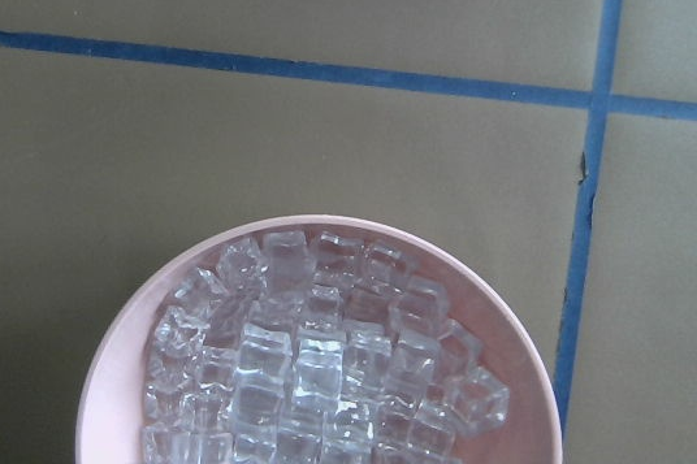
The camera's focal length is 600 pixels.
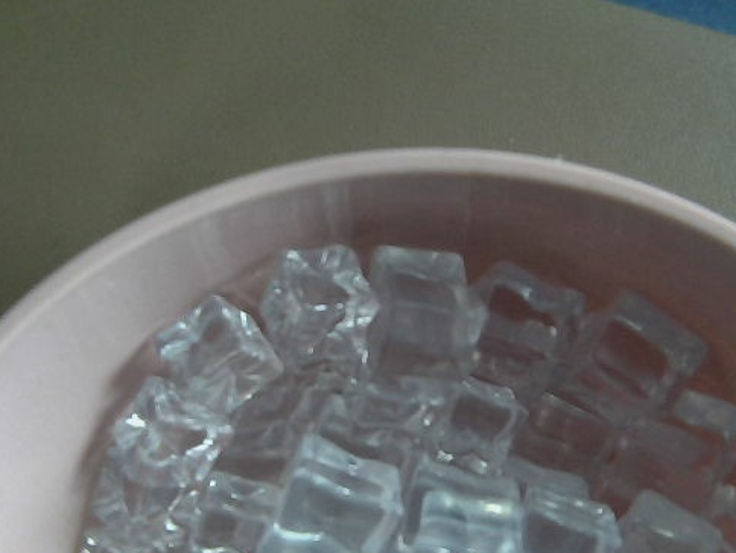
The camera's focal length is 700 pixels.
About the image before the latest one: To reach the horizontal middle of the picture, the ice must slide left.
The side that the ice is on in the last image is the left.
